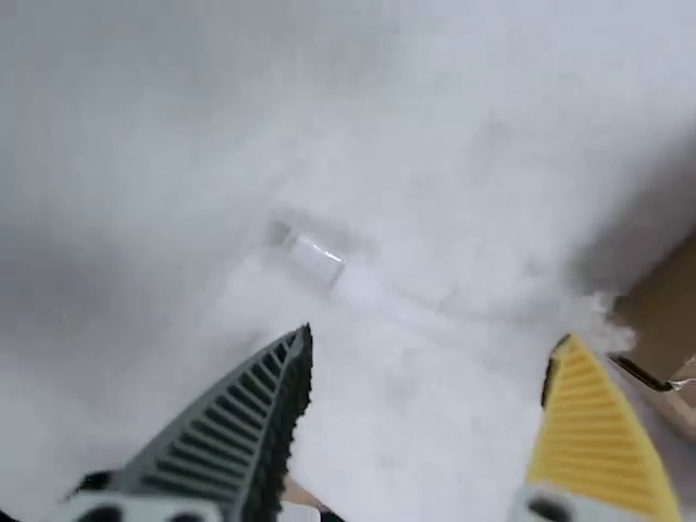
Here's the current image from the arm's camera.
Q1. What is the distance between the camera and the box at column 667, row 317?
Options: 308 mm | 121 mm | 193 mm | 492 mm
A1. 193 mm

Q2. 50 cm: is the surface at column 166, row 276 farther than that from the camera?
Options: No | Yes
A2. No

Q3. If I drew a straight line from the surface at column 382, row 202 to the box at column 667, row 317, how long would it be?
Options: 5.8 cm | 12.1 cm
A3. 12.1 cm

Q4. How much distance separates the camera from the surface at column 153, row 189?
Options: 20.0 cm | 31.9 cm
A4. 20.0 cm

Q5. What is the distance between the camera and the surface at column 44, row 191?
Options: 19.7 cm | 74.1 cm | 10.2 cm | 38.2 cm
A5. 19.7 cm

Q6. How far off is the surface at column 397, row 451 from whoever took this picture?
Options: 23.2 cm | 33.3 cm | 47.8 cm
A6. 23.2 cm

